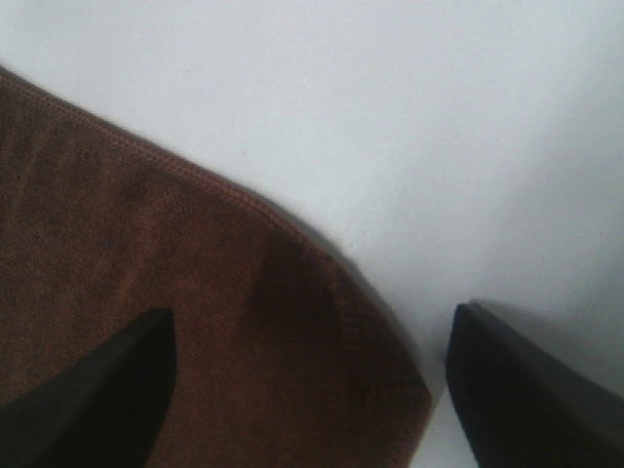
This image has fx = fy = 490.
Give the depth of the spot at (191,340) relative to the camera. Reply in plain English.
About 15.0 centimetres.

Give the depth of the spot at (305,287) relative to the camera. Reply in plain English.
About 13.6 centimetres.

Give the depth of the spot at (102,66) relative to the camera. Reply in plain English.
About 15.9 centimetres.

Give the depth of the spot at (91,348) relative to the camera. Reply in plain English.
About 16.3 centimetres.

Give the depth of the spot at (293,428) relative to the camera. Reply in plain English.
About 13.9 centimetres.

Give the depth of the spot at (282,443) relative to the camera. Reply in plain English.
About 14.1 centimetres.

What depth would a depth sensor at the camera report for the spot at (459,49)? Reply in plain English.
12.4 centimetres, roughly.

